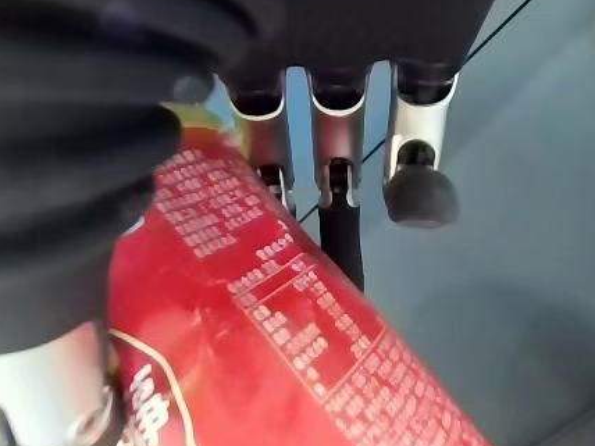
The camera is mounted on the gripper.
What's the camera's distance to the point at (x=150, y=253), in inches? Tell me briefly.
Roughly 3.5 inches from the viewpoint.
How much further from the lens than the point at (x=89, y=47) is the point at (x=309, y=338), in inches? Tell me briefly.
Something like 1.4 inches.
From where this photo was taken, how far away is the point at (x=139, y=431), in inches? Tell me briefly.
Depth: 3.2 inches.
